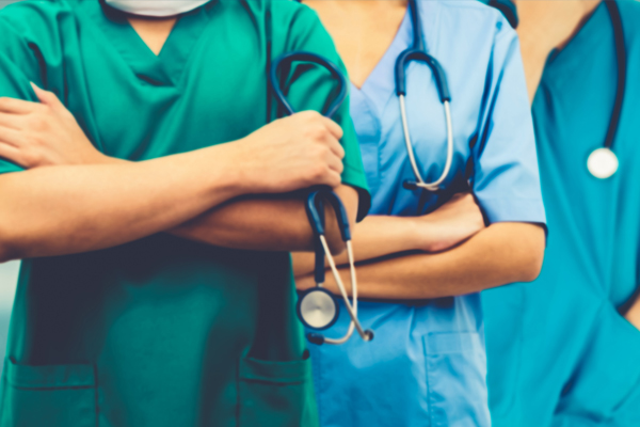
i need the depth for the stethoscope chest piece @ (318, 309)
115.8 centimeters
Depth estimate for the black stethoscope @ (318, 199), please.
115.9 centimeters
which one is more distant the white stethoscope tubing @ (344, 293) or the surface at (386, 36)
The surface at (386, 36)
how far between the black stethoscope @ (318, 199) and the stethoscope chest piece @ (318, 309)
12.4 centimeters
What distance is the surface at (404, 139) from the camera at?
151.7 centimeters
Give me the range from the camera to the surface at (110, 67).
122.5 centimeters
How far would I have to move to get from the white stethoscope tubing @ (344, 293) to the surface at (386, 36) in a straight line?
63.0 centimeters
Tell me the distance from the camera to the surface at (232, 158).
114.7 centimeters
